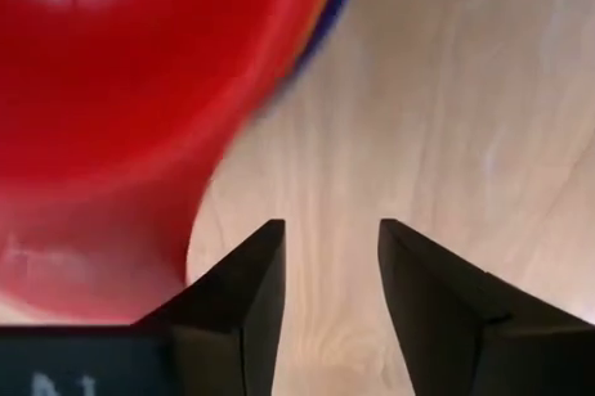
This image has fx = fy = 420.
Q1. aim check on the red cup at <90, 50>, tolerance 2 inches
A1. No.

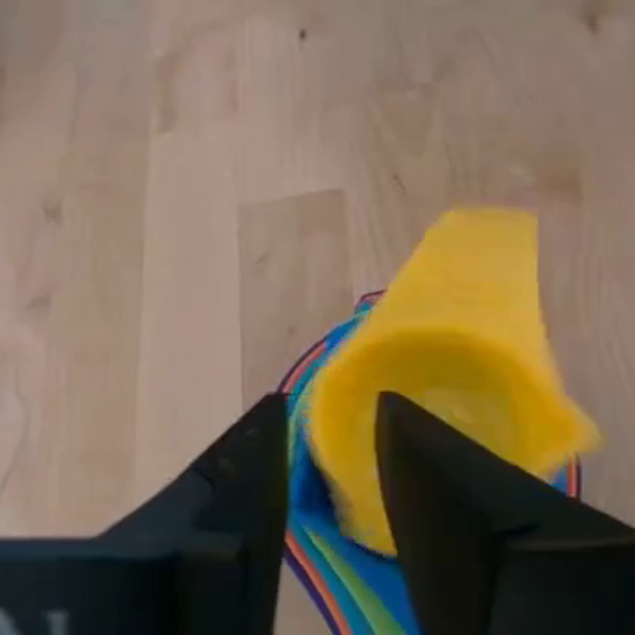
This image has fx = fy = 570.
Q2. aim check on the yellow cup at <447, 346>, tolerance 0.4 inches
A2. No.

